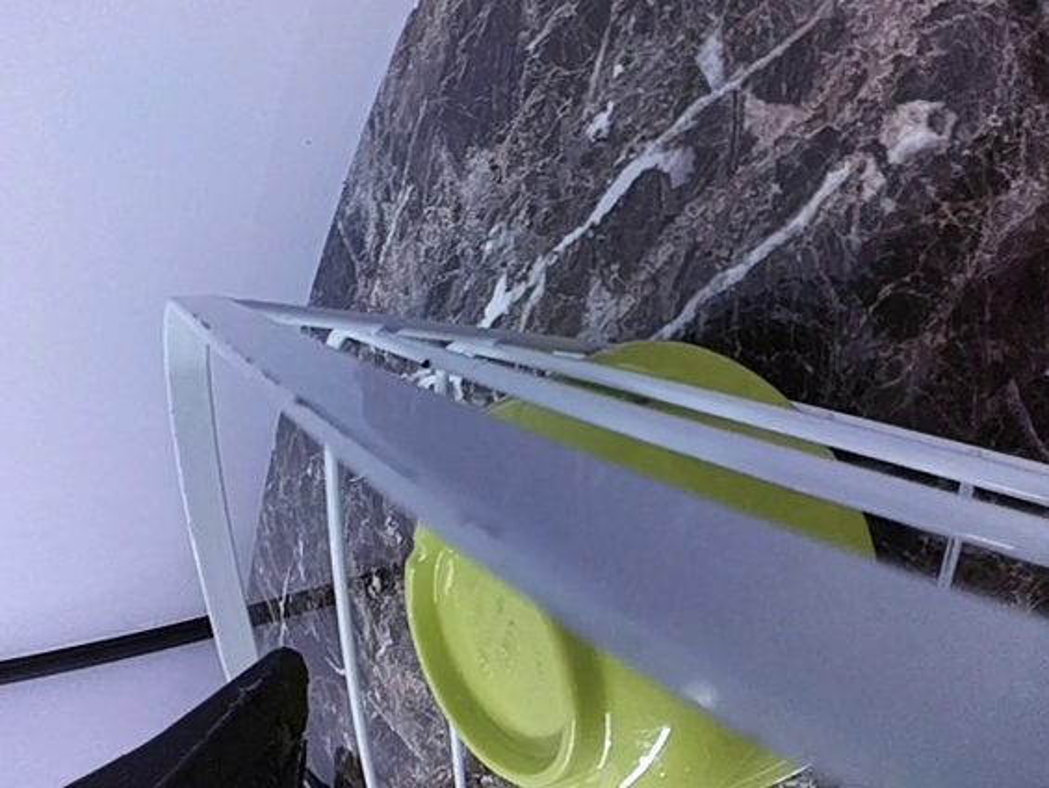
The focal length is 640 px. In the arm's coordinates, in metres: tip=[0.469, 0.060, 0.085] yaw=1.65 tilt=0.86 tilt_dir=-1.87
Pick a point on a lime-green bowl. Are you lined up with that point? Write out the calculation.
Lime-green bowl: pixel (546, 707)
Spot straight below the gripper: (579, 696)
Error right in the picture ≈ -0.011 m
Error up in the picture ≈ -0.009 m
Picture right, in the arm's axes = (cos(yaw), sin(yaw)) = (cos(1.65), sin(1.65)) = (-0.079, 0.997)
Picture up, in the arm's axes = (-sin(yaw), cos(yaw)) = (-0.997, -0.079)
Move = error right × picture right + error up × picture up = -0.011 × (-0.079, 0.997) + (-0.009) × (-0.997, -0.079) = (0.010, -0.010) m
New position = tip + move = (0.469, 0.060) + (0.010, -0.010) = (0.479, 0.050) m
Distance to move = √(0.010² + (-0.010)²) = 0.014 m
Lined up (within 0.02 m)? 0.014 < 0.02, so yes
